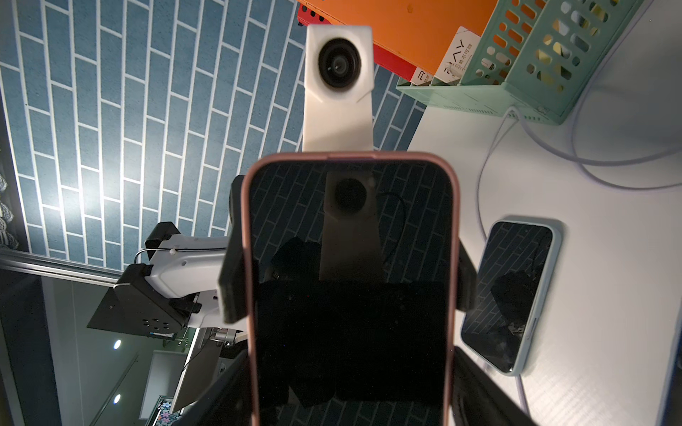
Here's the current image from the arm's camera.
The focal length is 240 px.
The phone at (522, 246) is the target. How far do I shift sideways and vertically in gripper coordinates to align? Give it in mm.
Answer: 193 mm to the right, 52 mm down
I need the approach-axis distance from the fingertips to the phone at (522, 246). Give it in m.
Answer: 0.158 m
